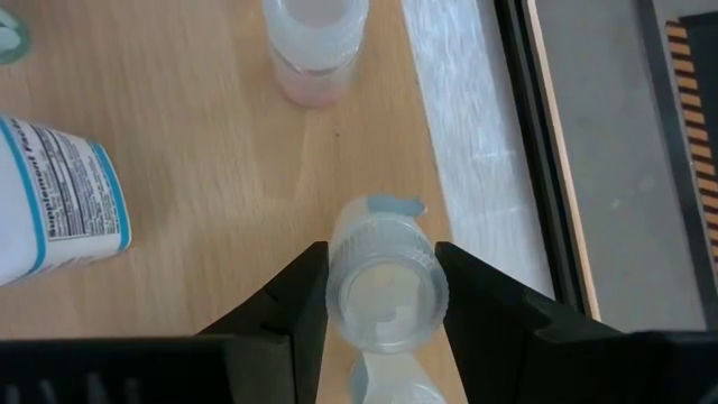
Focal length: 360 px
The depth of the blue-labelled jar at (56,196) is 4 in.
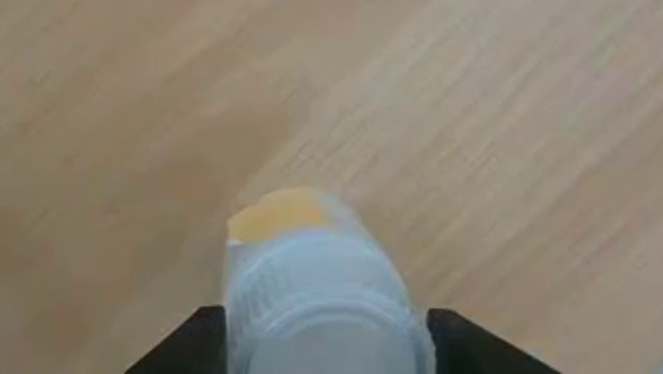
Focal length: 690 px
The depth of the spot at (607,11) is 7 in.
